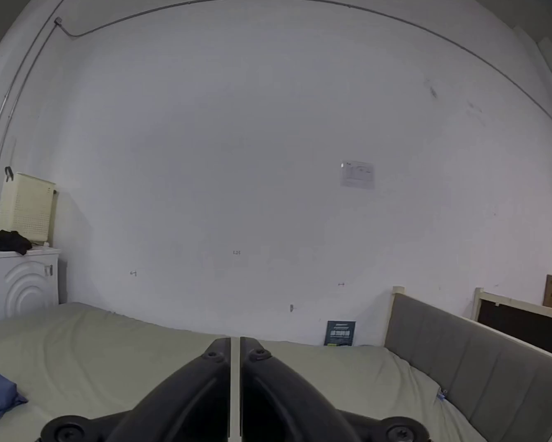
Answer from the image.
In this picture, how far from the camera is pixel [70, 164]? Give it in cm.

130.1

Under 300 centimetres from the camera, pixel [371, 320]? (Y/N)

Y

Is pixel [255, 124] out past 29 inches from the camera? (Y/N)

Y

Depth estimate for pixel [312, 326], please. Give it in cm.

126.3

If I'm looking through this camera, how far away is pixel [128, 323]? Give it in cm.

103.4

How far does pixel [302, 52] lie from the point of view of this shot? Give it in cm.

145.7

